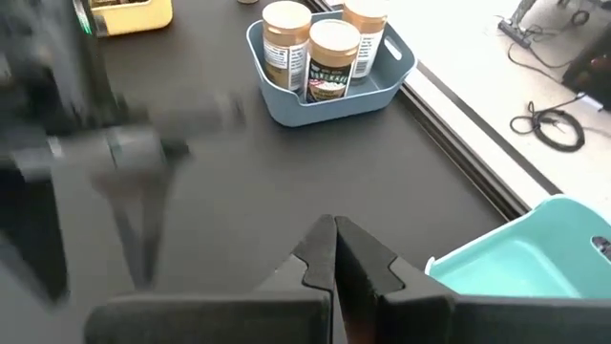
left or right: which way does the small cork-topped jar at 334,33 go to reach the teal bin at 537,258? Answer: Right.
Tell me whether the teal bin at 537,258 is left or right of the tan lid at 287,14 in the image. Answer: Right.
Given a maximum jaw aperture of 80 millimeters, is the small cork-topped jar at 334,33 too wide to be grasped between the jaws? Reply YES or NO. Answer: NO.
Compared with the blue bin at 369,96, is the teal bin at 537,258 further right or left in the photo? Answer: Right.
